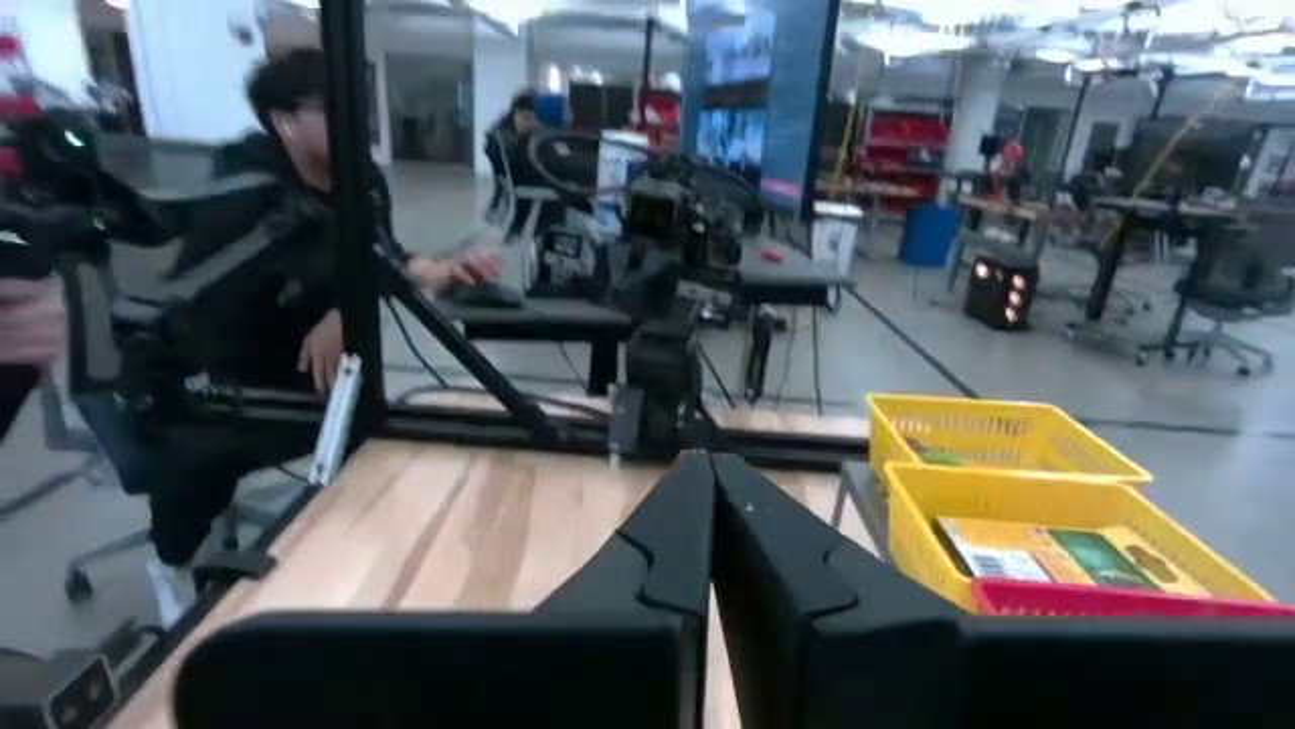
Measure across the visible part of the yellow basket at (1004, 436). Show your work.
Physical span ~ 15.7 cm
Edge pixels: (871, 441), (1102, 439)
Apparent span = sqrt((1102 - 871)**2 + (441 - 439)**2) = 231 px
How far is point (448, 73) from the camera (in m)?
4.268
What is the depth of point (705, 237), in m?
0.597
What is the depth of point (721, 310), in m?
0.610
